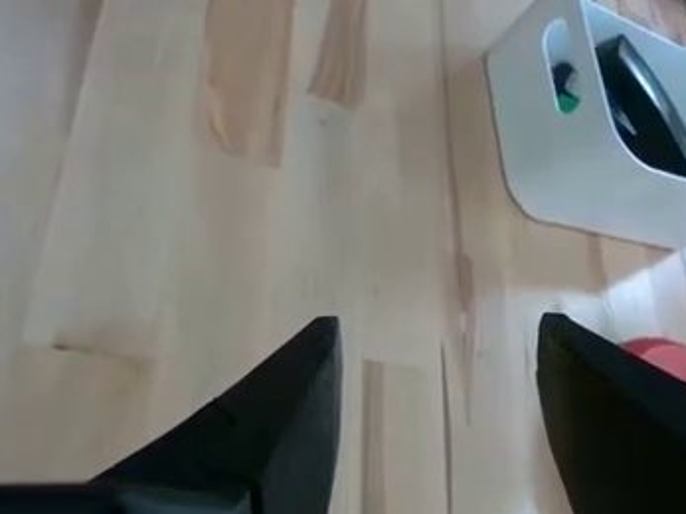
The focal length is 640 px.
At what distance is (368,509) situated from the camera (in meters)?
0.262

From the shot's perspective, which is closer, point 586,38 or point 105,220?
point 105,220

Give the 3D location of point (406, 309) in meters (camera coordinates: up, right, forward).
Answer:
(-0.025, 0.031, 0.305)

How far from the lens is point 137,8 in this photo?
0.288m

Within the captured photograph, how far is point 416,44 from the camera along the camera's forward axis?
0.374m

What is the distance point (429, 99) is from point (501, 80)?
0.054 meters

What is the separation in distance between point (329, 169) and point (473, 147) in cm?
10.3

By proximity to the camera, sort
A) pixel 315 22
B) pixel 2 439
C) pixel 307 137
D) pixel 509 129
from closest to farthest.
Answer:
pixel 2 439
pixel 307 137
pixel 315 22
pixel 509 129

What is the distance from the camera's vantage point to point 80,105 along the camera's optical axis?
0.853 ft

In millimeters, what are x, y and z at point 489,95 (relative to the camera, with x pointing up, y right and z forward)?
(100, 91, 393)

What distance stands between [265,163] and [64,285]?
0.102 meters

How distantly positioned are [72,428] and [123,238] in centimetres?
7.1

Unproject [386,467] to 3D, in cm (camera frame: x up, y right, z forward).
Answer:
(-8.8, 1.9, 27.2)

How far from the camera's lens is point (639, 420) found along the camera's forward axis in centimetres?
7.7

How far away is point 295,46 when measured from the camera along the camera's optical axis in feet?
1.073

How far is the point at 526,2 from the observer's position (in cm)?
45.4

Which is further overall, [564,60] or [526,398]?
[564,60]

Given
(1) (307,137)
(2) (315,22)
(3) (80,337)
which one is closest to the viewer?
(3) (80,337)

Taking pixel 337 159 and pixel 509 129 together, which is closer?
pixel 337 159

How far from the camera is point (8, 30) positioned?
25.6 centimetres

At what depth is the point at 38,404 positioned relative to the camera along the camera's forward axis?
21.8cm

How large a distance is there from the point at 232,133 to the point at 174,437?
236mm

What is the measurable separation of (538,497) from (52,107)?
0.899 feet
